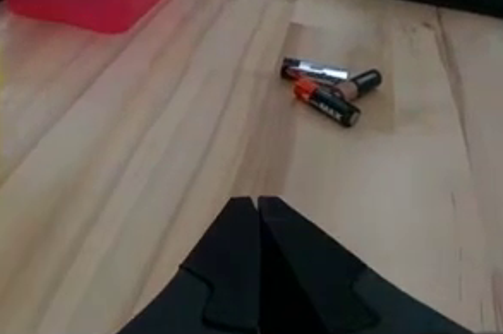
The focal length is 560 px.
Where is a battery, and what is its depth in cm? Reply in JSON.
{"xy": [315, 95], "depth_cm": 38.7}
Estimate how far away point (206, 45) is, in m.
0.453
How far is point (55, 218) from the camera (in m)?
0.280
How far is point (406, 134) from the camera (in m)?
0.376
